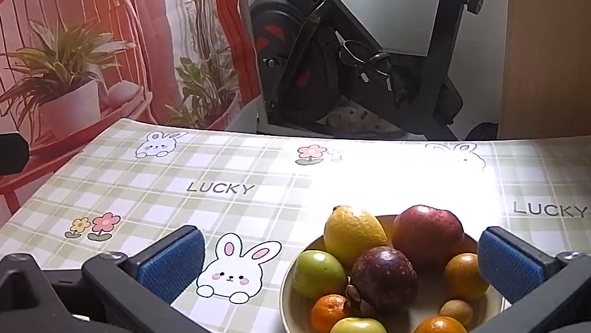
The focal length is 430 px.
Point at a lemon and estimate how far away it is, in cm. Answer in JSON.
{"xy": [355, 235], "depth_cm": 37.3}
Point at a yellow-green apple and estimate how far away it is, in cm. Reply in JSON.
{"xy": [358, 332], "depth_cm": 28.6}
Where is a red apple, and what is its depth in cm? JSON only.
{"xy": [427, 226], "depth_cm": 36.6}
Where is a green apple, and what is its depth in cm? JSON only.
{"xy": [320, 274], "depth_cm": 34.8}
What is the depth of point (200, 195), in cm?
52.8
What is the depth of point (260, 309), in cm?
36.8
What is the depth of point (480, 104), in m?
1.43
